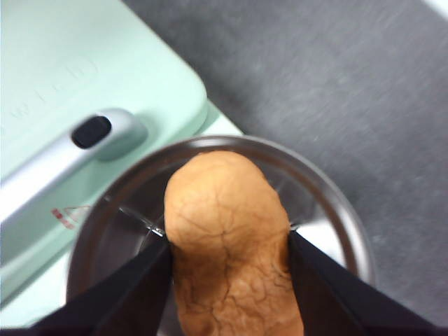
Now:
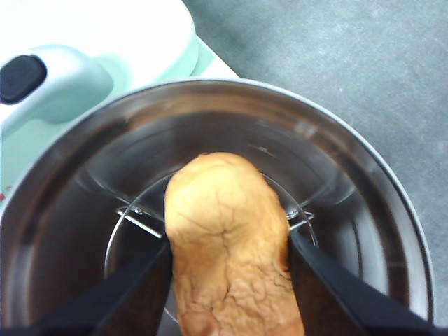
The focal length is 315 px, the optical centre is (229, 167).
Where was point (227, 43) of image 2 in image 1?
[227, 101]
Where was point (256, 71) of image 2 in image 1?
[249, 123]
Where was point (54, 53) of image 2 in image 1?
[116, 115]
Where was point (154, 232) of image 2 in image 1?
hidden
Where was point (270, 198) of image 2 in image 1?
moved
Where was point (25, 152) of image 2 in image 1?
[81, 183]
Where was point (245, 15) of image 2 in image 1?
[240, 80]
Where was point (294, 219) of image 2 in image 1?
hidden
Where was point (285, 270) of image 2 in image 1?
moved
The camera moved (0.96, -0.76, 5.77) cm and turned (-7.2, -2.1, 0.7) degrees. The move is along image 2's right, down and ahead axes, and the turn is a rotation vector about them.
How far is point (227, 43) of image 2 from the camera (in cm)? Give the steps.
Same point in image 1: (227, 101)
Lens distortion: small
Corrected for the turn = (227, 101) rotated by (7.2, 2.1, -0.7) degrees = (238, 58)
Parallax in y = 58 − 43 = 15 px
Pixels from centre = 58 − 167 = -109 px
Depth = (focal length × move down − pixels from centre × move ahead) ÷ parallax = (315 × (-0.76) − (-109) × 5.77) ÷ 15 = (-239.4 − (-628.93)) ÷ 15 = 389.53 ÷ 15 = 26.0 cm
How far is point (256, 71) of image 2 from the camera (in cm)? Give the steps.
Same point in image 1: (249, 123)
Lens distortion: small
Corrected for the turn = (249, 123) rotated by (7.2, 2.1, -0.7) degrees = (261, 81)
Parallax in y = 81 − 71 = 10 px
Pixels from centre = 81 − 167 = -86 px
Depth = (focal length × move down − pixels from centre × move ahead) ÷ parallax = (315 × (-0.76) − (-86) × 5.77) ÷ 10 = (-239.4 − (-496.22)) ÷ 10 = 256.82 ÷ 10 = 25.7 cm
